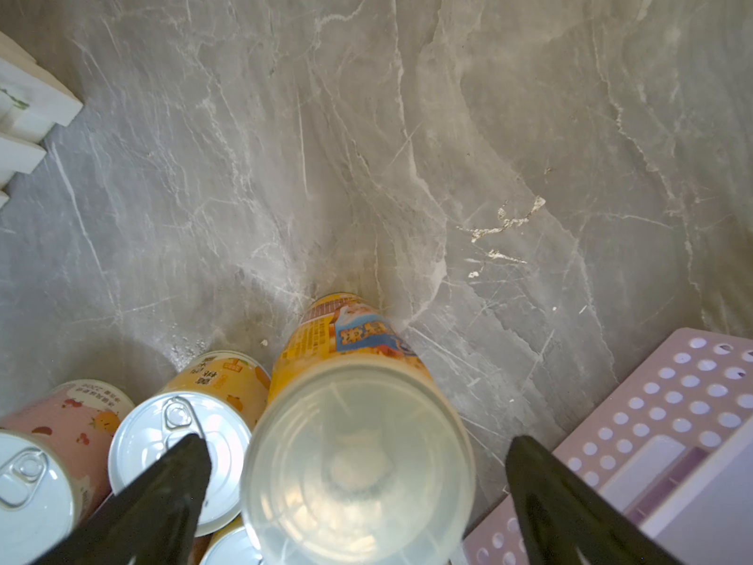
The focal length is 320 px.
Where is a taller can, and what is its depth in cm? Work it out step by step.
Position in the image: (358, 481)
Edge pixels: (256, 428), (464, 428)
Span in the image = 464 - 256 = 208 px
Physical span: about 5.7 cm
Depth = focal length * physical span / span in the image = 320 * 5.7 / 208 = 8.8 cm
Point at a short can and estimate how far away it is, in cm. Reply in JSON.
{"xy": [13, 483], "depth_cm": 15.8}
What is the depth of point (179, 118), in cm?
20.8
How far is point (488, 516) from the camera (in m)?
0.241
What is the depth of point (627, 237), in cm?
23.9
